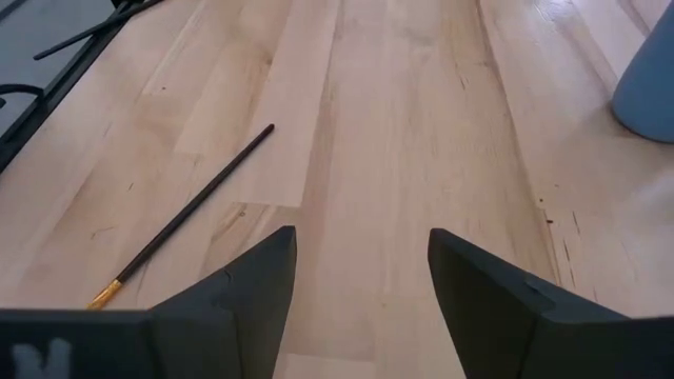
Give the distance from the end effector fingertips to the thin black paintbrush @ <101, 299>.
14 cm
